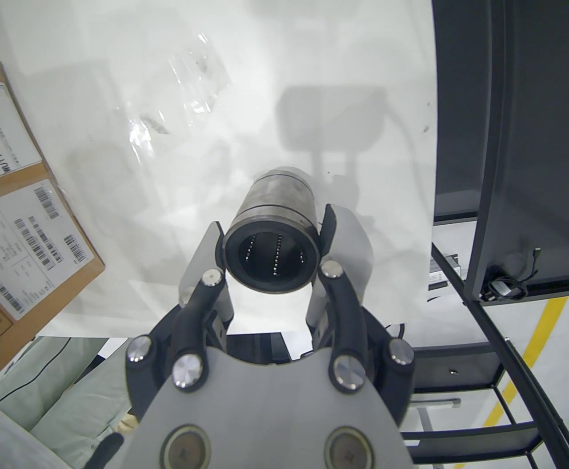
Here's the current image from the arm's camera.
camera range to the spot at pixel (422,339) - 1.006 m.
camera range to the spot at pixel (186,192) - 0.194 m.
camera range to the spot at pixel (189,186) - 0.191 m.
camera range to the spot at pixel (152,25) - 0.133 m.
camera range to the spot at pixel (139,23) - 0.133 m.
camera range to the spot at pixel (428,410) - 1.242 m.
